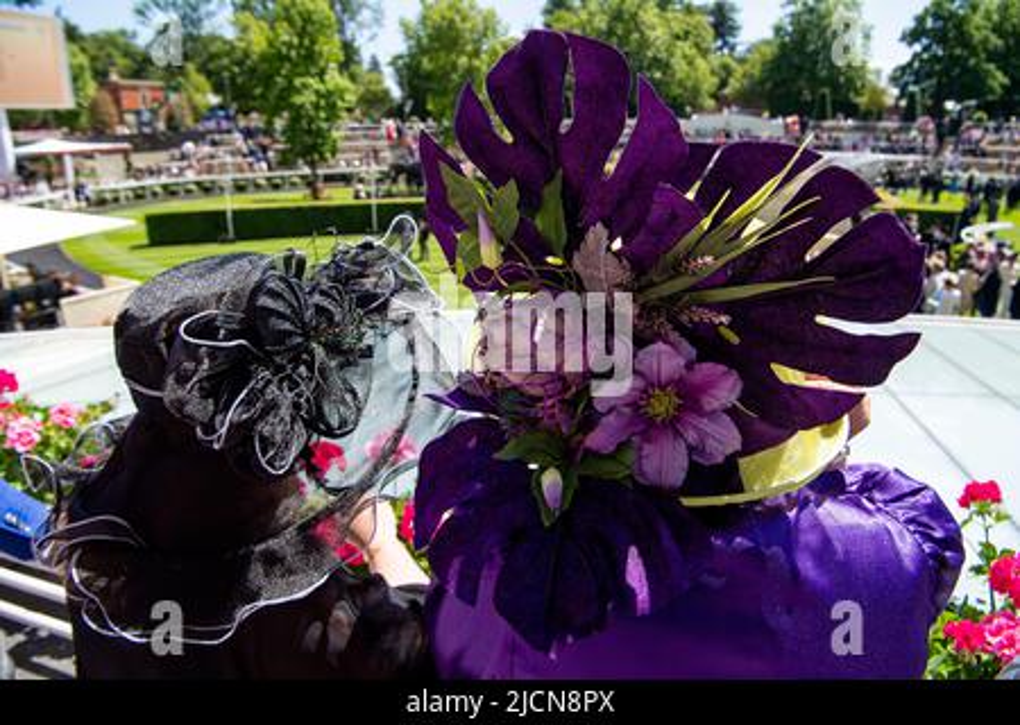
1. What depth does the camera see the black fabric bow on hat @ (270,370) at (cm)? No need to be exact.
104 centimeters
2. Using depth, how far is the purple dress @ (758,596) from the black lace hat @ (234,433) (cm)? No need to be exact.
47 centimeters
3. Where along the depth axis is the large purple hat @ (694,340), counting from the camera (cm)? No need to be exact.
98 centimeters
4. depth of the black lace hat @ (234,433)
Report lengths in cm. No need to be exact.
101 centimeters
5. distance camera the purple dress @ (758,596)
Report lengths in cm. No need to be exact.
98 centimeters
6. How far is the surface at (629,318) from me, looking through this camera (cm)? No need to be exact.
95 centimeters
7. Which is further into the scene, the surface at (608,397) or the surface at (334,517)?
the surface at (334,517)
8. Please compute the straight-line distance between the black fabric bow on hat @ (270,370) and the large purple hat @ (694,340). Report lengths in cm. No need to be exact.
38 centimeters
